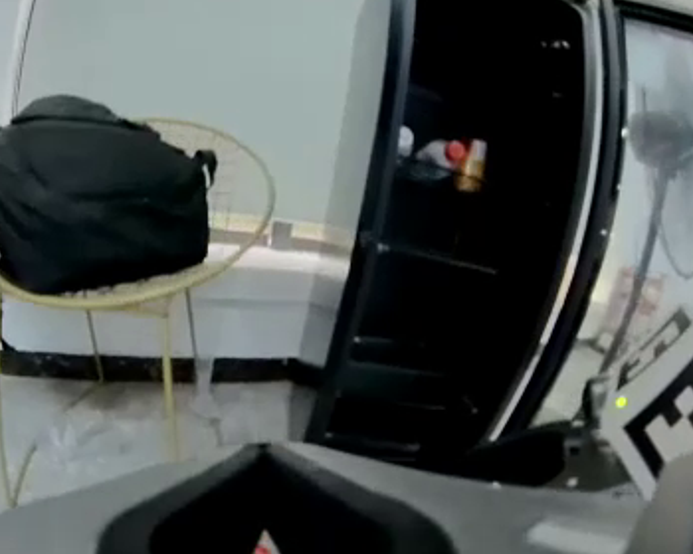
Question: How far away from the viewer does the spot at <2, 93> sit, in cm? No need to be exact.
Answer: Close to 41 cm.

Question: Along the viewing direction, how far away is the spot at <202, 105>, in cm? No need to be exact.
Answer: About 78 cm from the camera.

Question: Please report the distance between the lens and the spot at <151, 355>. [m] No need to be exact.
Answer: The camera is 0.74 m from the spot at <151, 355>.

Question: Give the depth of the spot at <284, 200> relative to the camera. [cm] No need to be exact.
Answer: Close to 100 cm.

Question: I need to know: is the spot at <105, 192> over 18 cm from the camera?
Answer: Yes.

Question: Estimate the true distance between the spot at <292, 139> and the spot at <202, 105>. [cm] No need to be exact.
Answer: About 31 cm apart.

